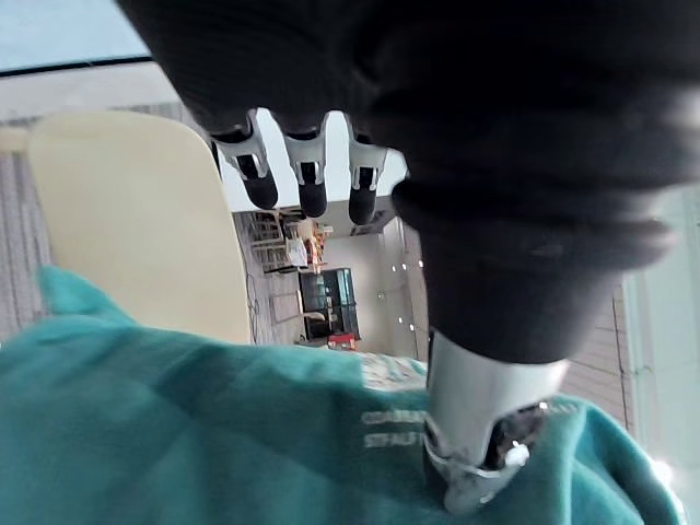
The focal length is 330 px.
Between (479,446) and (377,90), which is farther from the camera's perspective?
(479,446)

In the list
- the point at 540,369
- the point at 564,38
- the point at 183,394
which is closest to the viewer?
the point at 564,38

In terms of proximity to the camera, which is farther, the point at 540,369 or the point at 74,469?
the point at 74,469

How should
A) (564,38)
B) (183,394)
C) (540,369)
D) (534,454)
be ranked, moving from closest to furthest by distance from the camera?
1. (564,38)
2. (540,369)
3. (534,454)
4. (183,394)

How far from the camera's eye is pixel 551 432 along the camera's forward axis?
104 millimetres

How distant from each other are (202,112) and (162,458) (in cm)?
11.7

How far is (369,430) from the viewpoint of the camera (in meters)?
0.111

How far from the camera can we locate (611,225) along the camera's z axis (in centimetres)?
5.2

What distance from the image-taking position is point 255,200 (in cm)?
15.4

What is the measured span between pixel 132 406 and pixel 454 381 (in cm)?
13.9

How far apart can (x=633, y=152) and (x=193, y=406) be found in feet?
0.527

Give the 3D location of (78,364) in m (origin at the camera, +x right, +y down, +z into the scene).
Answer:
(-0.146, 0.048, 0.174)

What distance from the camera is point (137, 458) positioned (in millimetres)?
120

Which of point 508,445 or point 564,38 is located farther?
point 508,445

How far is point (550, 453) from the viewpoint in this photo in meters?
0.097

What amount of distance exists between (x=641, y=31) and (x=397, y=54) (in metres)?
0.029

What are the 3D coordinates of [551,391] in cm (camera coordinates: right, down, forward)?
(4.5, 2.7, 7.7)

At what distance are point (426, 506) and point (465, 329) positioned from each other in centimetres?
5.8

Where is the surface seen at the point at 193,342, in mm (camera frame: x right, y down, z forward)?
(-92, 38, 185)

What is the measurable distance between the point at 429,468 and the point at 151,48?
4.64 inches

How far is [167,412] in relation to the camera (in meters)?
0.139

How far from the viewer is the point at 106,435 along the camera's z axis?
129 millimetres

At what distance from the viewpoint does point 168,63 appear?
0.206ft
